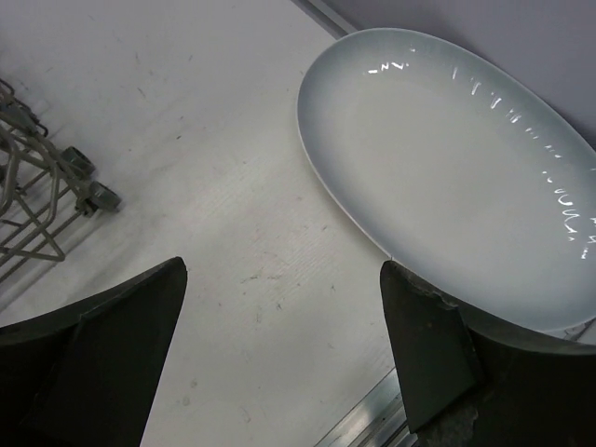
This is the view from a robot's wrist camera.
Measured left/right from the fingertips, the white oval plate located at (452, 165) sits 14.7 cm to the right.
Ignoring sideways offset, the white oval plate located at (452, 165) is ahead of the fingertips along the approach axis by 17.7 cm.
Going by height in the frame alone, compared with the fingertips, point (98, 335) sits lower.
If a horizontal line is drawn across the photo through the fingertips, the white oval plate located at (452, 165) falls above it.
